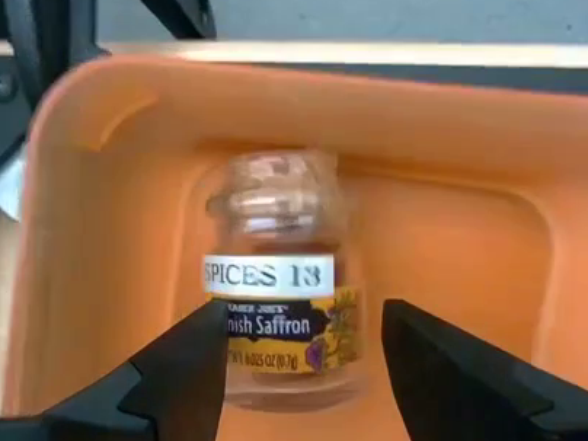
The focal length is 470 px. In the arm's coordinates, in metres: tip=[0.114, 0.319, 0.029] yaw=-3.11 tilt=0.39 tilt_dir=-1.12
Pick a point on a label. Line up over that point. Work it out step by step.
Label: at (240, 348)
Going straight down, the gripper lands at: (299, 327)
Gap right in the image ≈ -0.013 m
Gap up in the image ≈ -0.005 m
Image right, in the arm's axes = (cos(yaw), sin(yaw)) = (cos(-3.11), sin(-3.11)) = (-1.000, -0.032)
Image up, in the arm's axes = (-sin(yaw), cos(yaw)) = (0.032, -1.000)
Move = gap right × image right + gap up × image up = -0.013 × (-1.000, -0.032) + (-0.005) × (0.032, -1.000) = (0.013, 0.005) m
New position = tip + move = (0.114, 0.319) + (0.013, 0.005) = (0.127, 0.324) m
Distance to move = √(0.013² + 0.005²) = 0.014 m
Lined up before moving (within 0.02 m)? 0.014 < 0.02, so yes
